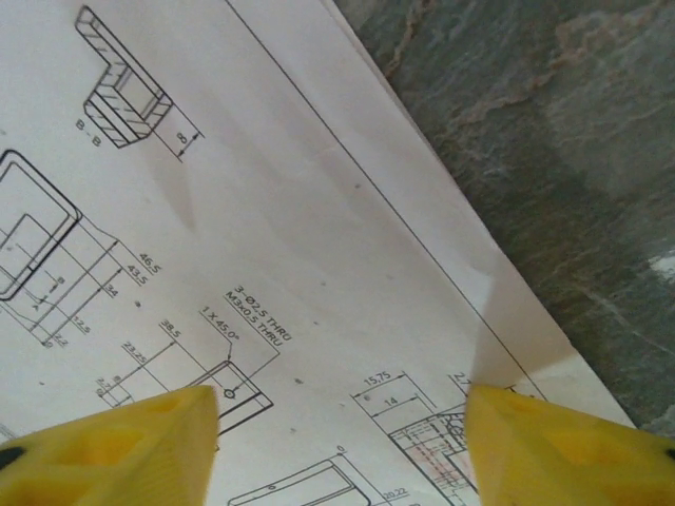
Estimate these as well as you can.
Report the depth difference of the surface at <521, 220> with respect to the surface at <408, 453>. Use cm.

Depth difference is -3.4 centimetres.

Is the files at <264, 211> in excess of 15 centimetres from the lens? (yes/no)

No

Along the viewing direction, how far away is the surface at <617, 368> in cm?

Somewhere near 7.9 centimetres.

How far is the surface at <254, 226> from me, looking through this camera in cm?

Around 8.5 centimetres.

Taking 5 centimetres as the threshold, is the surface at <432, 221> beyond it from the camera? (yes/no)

Yes

